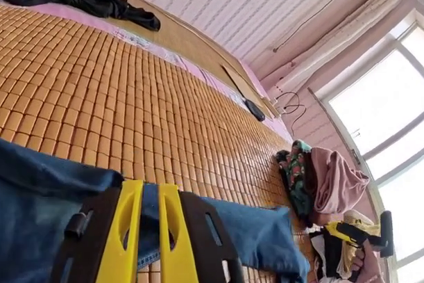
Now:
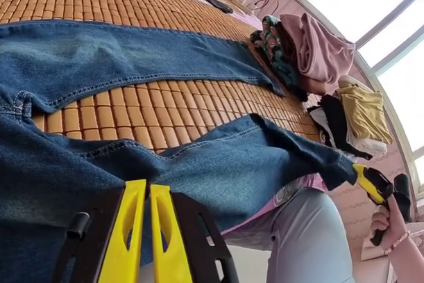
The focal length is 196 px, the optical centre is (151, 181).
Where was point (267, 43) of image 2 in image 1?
[291, 169]
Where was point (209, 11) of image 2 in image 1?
[246, 119]
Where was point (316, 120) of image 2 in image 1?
[314, 247]
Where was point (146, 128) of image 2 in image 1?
out of view
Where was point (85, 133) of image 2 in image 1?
out of view
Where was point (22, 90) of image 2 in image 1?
hidden
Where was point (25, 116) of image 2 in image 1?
out of view
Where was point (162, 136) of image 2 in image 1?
out of view
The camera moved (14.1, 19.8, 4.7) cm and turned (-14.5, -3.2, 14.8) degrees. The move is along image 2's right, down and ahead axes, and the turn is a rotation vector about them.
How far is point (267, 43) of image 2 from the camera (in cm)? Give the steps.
Same point in image 1: (291, 169)
Lens distortion: too large to triangulate
Estimated depth ≈ 67.6 cm
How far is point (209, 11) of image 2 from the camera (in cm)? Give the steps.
Same point in image 1: (246, 119)
Lens distortion: too large to triangulate
Estimated depth ≈ 74.6 cm
